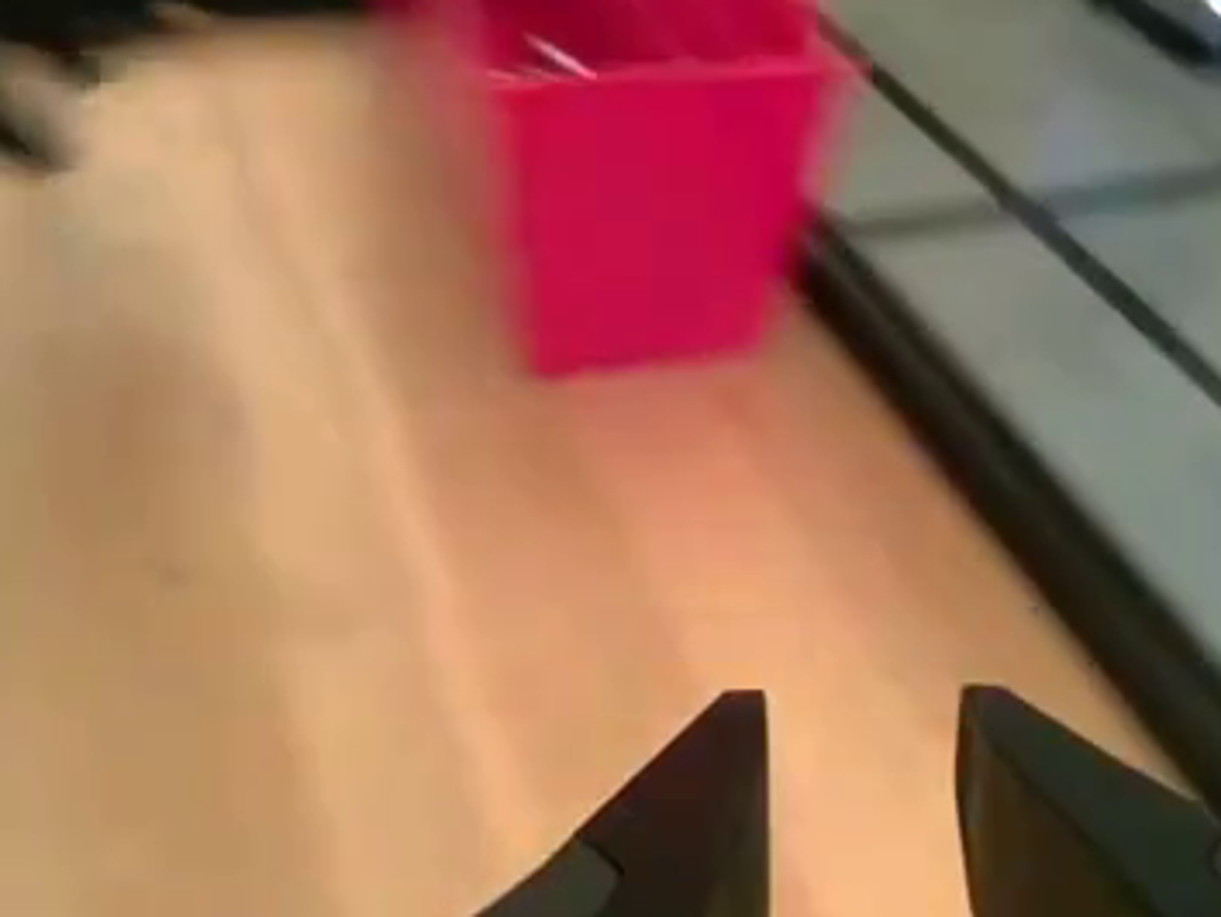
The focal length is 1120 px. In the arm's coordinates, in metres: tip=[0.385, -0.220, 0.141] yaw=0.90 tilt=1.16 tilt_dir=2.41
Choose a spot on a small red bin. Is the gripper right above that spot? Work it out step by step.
Small red bin: pixel (629, 253)
Where the gripper would land: below the picture
Gap right in the picture ~ -0.039 m
Gap up in the picture ~ 0.227 m
Picture right, in the arm's axes = (cos(yaw), sin(yaw)) = (cos(0.90), sin(0.90)) = (0.622, 0.783)
Picture up, in the arm's axes = (-sin(yaw), cos(yaw)) = (-0.783, 0.622)
Move = gap right * picture right + gap up * picture up = -0.039 * (0.622, 0.783) + 0.227 * (-0.783, 0.622) = (-0.202, 0.111) m
Target = tip + move = (0.385, -0.220) + (-0.202, 0.111) = (0.183, -0.109) m
Distance to move = sqrt((-0.202)**2 + 0.111**2) = 0.230 m
Lined up (within 0.02 m)? 0.230 >= 0.02, so no
